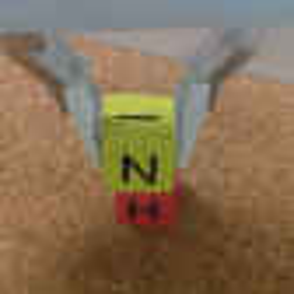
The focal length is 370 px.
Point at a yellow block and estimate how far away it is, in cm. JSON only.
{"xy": [138, 145], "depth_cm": 16.9}
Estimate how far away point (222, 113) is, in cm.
28.5
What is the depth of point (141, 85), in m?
0.302
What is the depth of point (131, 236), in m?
0.216
